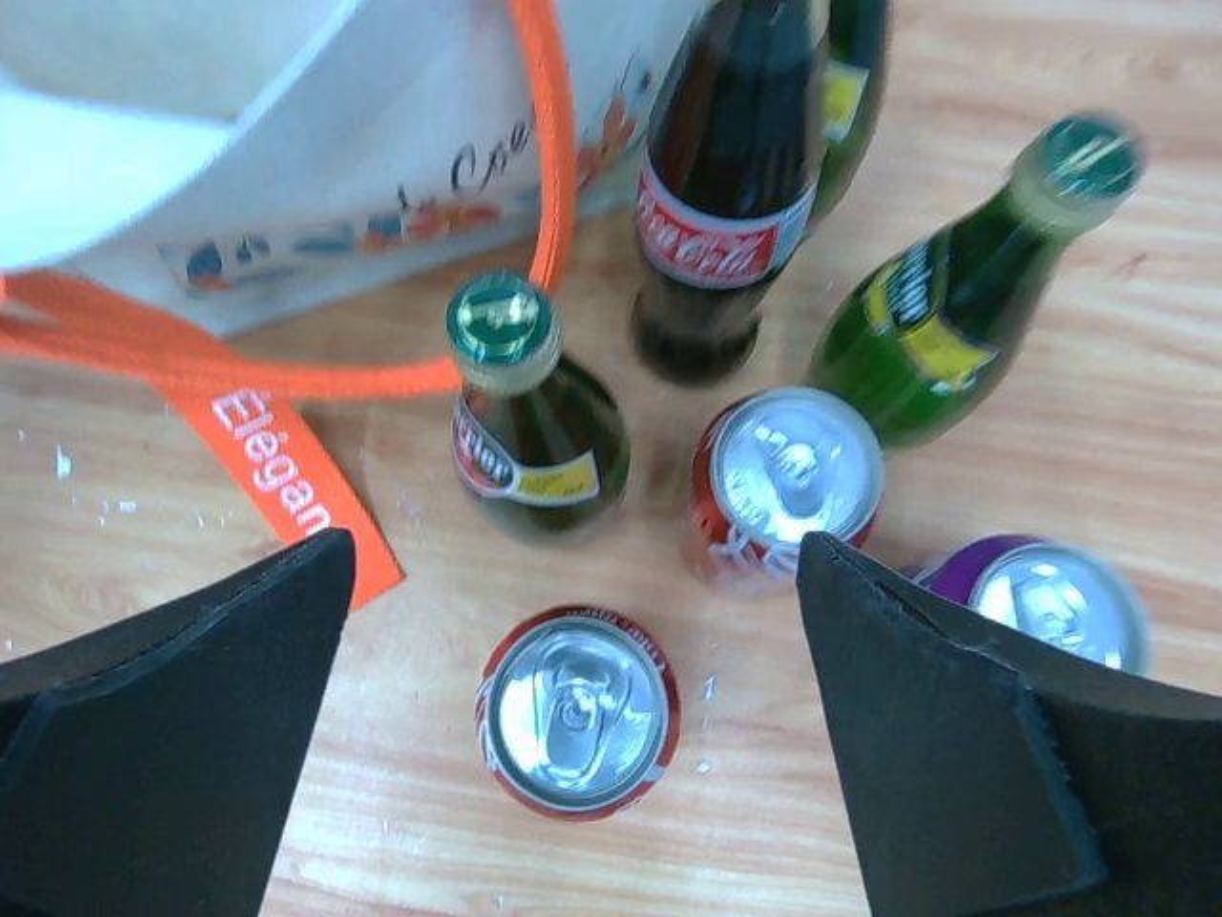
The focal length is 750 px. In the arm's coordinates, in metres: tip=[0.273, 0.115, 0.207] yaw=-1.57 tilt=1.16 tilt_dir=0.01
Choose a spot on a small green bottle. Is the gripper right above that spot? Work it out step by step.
Small green bottle: at (527, 432)
Spot straight below the gripper: (590, 597)
Gap right in the picture ~ -0.018 m
Gap up in the picture ~ 0.045 m
Picture right, in the arm's axes = (cos(yaw), sin(yaw)) = (cos(-1.57), sin(-1.57)) = (0.001, -1.000)
Picture up, in the arm's axes = (-sin(yaw), cos(yaw)) = (1.000, 0.001)
Move = gap right * picture right + gap up * picture up = -0.018 * (0.001, -1.000) + 0.045 * (1.000, 0.001) = (0.045, 0.018) m
New position = tip + move = (0.273, 0.115) + (0.045, 0.018) = (0.318, 0.133) m
Length of the move = sqrt(0.045**2 + 0.018**2) = 0.048 m
Lined up (within 0.02 m)? 0.048 >= 0.02, so no
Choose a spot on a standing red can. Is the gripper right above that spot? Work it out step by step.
Standing red can: at (577, 711)
Spot straight below the gripper: (590, 597)
Gap right in the picture ~ -0.003 m
Gap up in the picture ~ -0.034 m
Picture right, in the arm's axes = (cos(yaw), sin(yaw)) = (cos(-1.57), sin(-1.57)) = (0.001, -1.000)
Picture up, in the arm's axes = (-sin(yaw), cos(yaw)) = (1.000, 0.001)
Move = gap right * picture right + gap up * picture up = -0.003 * (0.001, -1.000) + (-0.034) * (1.000, 0.001) = (-0.034, 0.003) m
New position = tip + move = (0.273, 0.115) + (-0.034, 0.003) = (0.239, 0.118) m
Length of the move = sqrt((-0.034)**2 + 0.003**2) = 0.034 m
Lined up (within 0.02 m)? 0.034 >= 0.02, so no
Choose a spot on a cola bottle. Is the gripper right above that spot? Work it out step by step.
Cola bottle: at (737, 182)
Spot straight below the gripper: (590, 597)
Gap right in the picture ~ 0.043 m
Gap up in the picture ~ 0.114 m
Picture right, in the arm's axes = (cos(yaw), sin(yaw)) = (cos(-1.57), sin(-1.57)) = (0.001, -1.000)
Picture up, in the arm's axes = (-sin(yaw), cos(yaw)) = (1.000, 0.001)
Move = gap right * picture right + gap up * picture up = 0.043 * (0.001, -1.000) + 0.114 * (1.000, 0.001) = (0.114, -0.043) m
New position = tip + move = (0.273, 0.115) + (0.114, -0.043) = (0.387, 0.072) m
Length of the move = sqrt(0.114**2 + (-0.043)**2) = 0.122 m
Lined up (within 0.02 m)? 0.122 >= 0.02, so no
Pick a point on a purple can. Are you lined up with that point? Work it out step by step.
Purple can: at (1039, 602)
Spot straight below the gripper: (590, 597)
Gap right in the picture ~ 0.137 m
Gap up in the picture ~ -0.002 m
Picture right, in the arm's axes = (cos(yaw), sin(yaw)) = (cos(-1.57), sin(-1.57)) = (0.001, -1.000)
Picture up, in the arm's axes = (-sin(yaw), cos(yaw)) = (1.000, 0.001)
Move = gap right * picture right + gap up * picture up = 0.137 * (0.001, -1.000) + (-0.002) * (1.000, 0.001) = (-0.002, -0.137) m
New position = tip + move = (0.273, 0.115) + (-0.002, -0.137) = (0.271, -0.022) m
Length of the move = sqrt((-0.002)**2 + (-0.137)**2) = 0.137 m
Lined up (within 0.02 m)? 0.137 >= 0.02, so no
